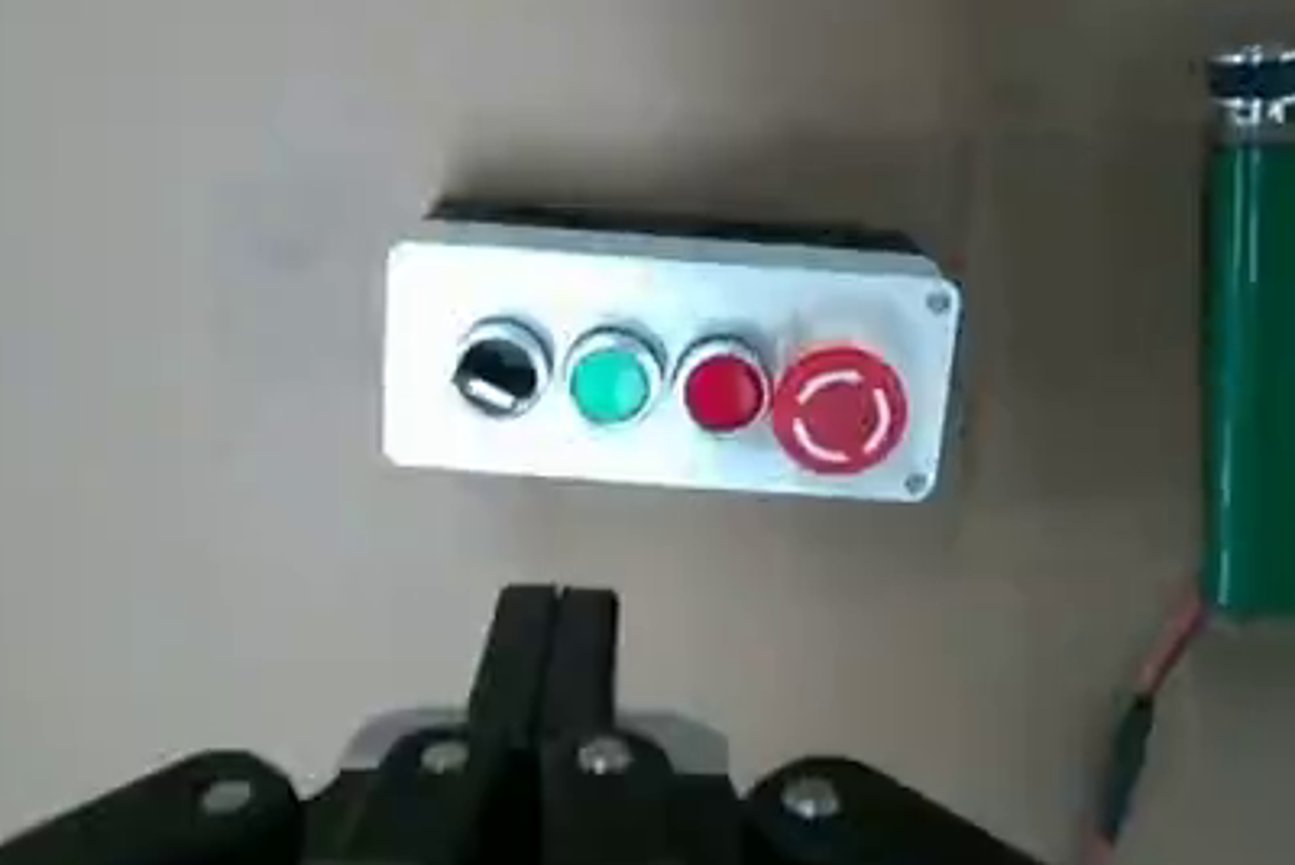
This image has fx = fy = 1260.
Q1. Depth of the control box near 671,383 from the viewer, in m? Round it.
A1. Roughly 0.37 m from the viewpoint.

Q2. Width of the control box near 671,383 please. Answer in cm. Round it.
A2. I'd put it at 7 cm.

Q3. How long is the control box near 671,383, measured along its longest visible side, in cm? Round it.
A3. 17 cm end to end.

